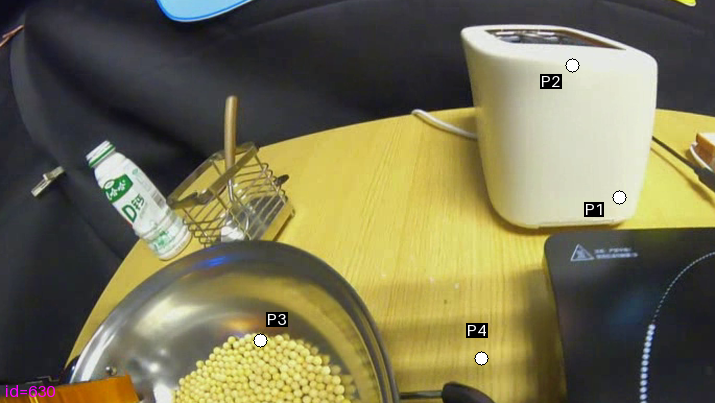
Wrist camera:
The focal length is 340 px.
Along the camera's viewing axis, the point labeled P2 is 157 millimeters out.
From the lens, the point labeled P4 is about 175 millimeters away.
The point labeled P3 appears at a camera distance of 207 millimeters.
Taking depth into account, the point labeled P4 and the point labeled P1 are 173 millimeters apart.
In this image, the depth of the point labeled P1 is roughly 200 millimeters.
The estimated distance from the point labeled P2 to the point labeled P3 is 286 millimeters.
